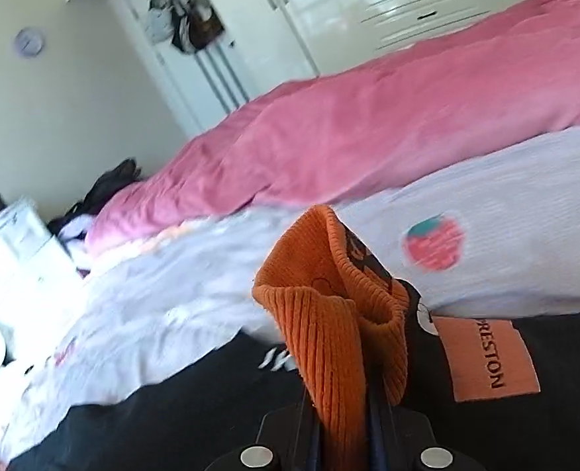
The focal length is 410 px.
Seen from the camera, point (514,236) lies at a depth of 29.3 cm.
Seen from the camera, point (245,108) lies at a depth of 161.8 cm.
Seen from the camera, point (188,38) lies at a depth of 305.8 cm.
